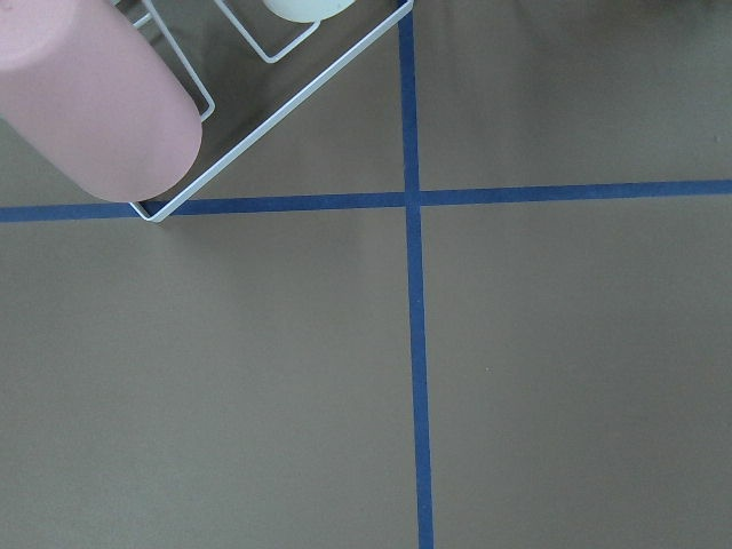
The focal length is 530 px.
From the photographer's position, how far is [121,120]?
23.6 centimetres

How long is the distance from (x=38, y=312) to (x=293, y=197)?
0.187 metres

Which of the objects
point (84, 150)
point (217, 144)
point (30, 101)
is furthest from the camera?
point (217, 144)

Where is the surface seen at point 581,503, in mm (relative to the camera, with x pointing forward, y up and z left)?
(357, -152, -144)

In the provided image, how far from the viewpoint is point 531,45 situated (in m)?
0.354

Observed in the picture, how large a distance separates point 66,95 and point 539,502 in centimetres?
35.5

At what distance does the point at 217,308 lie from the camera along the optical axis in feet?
1.163

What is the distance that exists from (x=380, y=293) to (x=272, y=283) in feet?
0.236

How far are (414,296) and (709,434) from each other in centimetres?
21.9

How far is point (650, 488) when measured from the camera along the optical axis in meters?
0.357

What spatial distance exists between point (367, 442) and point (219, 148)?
0.219 m

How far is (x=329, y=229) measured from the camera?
0.355 m

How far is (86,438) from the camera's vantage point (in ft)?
1.163

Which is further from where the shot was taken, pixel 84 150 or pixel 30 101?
pixel 84 150

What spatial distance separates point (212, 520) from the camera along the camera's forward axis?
0.355 m

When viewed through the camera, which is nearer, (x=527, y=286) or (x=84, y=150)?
(x=84, y=150)

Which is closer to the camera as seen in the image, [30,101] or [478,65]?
[30,101]

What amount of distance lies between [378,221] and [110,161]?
0.167 meters

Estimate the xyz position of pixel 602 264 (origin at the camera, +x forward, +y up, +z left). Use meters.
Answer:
(0.355, 0.009, -0.157)

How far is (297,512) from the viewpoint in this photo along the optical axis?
35.5 cm

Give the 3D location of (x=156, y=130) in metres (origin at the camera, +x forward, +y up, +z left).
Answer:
(0.255, 0.070, 0.101)

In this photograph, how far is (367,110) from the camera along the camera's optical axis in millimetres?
354

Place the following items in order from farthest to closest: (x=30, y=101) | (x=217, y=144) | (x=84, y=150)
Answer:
(x=217, y=144) > (x=84, y=150) > (x=30, y=101)
